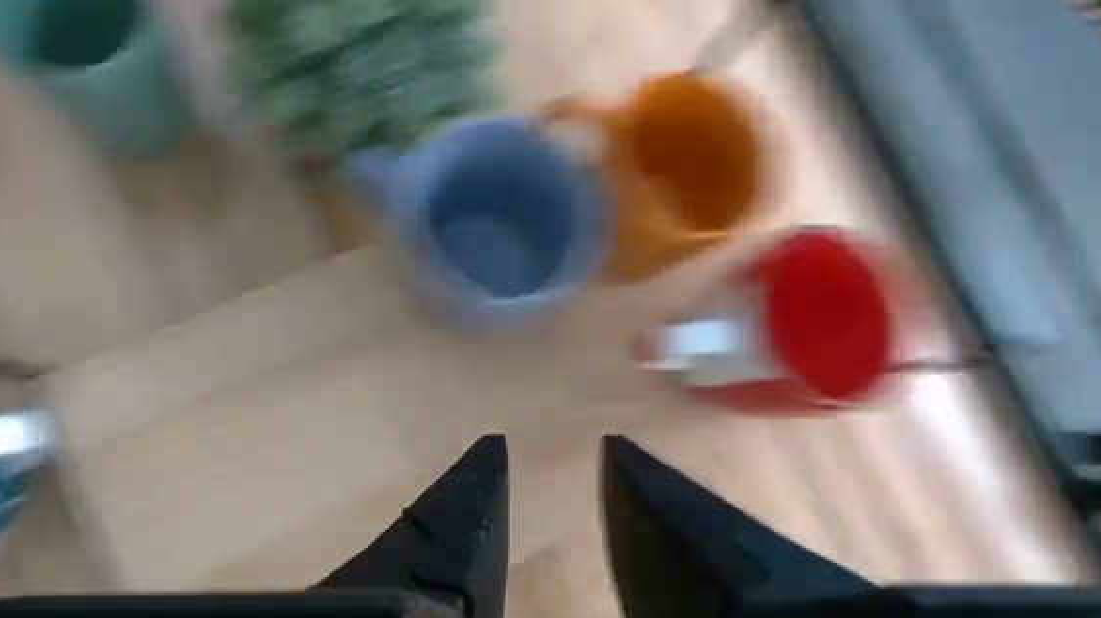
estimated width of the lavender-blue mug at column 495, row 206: 9.0 cm.
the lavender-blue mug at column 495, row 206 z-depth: 35.2 cm.
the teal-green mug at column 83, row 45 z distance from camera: 34.6 cm.
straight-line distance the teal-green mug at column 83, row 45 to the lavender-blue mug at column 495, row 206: 24.3 cm.
